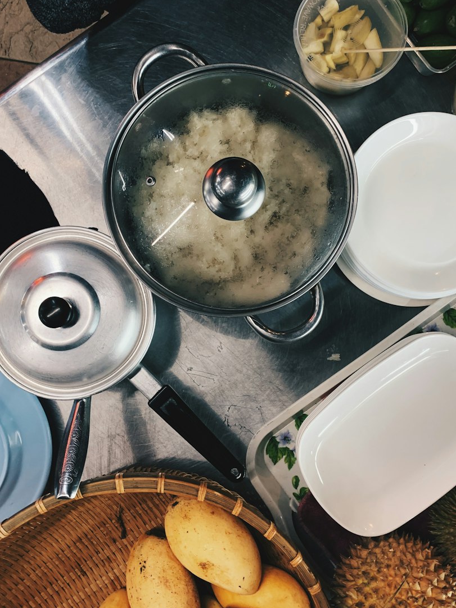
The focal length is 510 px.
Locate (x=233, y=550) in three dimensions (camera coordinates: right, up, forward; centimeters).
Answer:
(1, -37, 75)

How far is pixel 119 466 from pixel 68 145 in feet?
1.93

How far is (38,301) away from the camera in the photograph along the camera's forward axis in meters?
0.77

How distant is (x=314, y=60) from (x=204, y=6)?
0.77 feet

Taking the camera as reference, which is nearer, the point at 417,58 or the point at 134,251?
the point at 134,251

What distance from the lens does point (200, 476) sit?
33.5 inches

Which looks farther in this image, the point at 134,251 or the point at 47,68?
the point at 47,68

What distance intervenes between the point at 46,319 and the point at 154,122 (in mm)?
315

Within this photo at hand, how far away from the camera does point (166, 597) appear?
0.75 metres

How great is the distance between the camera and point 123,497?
2.86 feet

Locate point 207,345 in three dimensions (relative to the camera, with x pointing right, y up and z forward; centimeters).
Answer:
(-4, -8, 93)

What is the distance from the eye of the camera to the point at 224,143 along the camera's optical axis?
0.64 meters

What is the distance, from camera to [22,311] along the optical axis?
2.56 feet

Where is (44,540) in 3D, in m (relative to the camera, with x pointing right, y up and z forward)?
(-0.31, -0.40, 0.86)

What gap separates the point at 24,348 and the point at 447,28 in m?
0.87

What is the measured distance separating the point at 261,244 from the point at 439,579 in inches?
25.3

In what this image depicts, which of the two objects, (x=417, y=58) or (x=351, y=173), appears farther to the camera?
(x=417, y=58)

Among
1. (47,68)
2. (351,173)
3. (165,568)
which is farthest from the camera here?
(47,68)

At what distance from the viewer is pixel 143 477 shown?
777 millimetres

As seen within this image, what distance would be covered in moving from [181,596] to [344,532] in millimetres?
342

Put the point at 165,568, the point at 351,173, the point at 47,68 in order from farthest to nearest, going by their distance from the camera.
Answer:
the point at 47,68, the point at 165,568, the point at 351,173

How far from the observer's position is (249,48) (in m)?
0.94

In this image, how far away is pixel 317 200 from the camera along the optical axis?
0.64m
